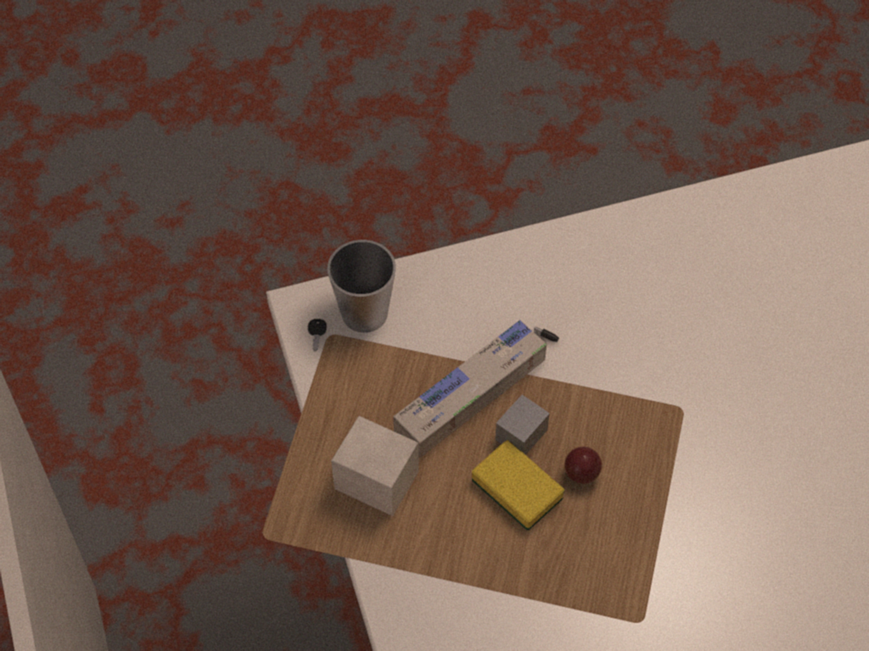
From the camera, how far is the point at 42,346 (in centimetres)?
284.1

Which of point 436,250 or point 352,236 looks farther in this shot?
point 352,236

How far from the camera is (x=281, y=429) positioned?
275.4 centimetres

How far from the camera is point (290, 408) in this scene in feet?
9.11

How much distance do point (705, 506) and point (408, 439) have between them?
34.8cm

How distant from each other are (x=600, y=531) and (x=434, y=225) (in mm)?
1185

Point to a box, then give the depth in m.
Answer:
(375, 465), 1.845 m

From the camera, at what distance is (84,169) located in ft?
9.99

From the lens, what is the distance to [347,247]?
197.4 centimetres

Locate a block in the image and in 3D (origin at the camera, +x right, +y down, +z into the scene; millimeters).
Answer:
(523,425), at (101, 114, 1907)

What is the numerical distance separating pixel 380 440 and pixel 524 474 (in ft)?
0.56

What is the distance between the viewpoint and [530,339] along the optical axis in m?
1.97

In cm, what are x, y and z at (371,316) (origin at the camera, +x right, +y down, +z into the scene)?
(-7.5, -1.1, 198.5)

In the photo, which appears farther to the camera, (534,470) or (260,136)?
(260,136)

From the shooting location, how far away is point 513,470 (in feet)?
6.21

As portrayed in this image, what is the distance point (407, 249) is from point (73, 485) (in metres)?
0.71

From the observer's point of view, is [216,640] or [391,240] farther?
[391,240]

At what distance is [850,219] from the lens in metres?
2.11

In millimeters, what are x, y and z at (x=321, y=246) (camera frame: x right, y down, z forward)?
(-201, -141, 2951)
